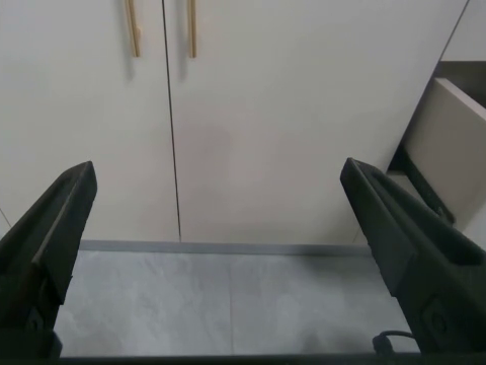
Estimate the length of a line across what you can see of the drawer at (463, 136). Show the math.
Actual span ≈ 12.2 cm
Edge pixels: (429, 181), (484, 109)
Span in the image = √((484 - 429)² + (181 - 109)²) = 91 px
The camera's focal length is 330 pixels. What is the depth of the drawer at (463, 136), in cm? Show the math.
Depth = focal length · actual span / span in the image = 330 · 12.2 / 91 = 44.2 cm
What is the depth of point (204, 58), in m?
0.469
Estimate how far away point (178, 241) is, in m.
0.737
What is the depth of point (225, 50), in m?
0.460
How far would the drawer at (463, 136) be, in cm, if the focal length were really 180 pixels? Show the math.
Depth = focal length · actual span / span in the image = 180 · 12.2 / 91 = 24.1 cm
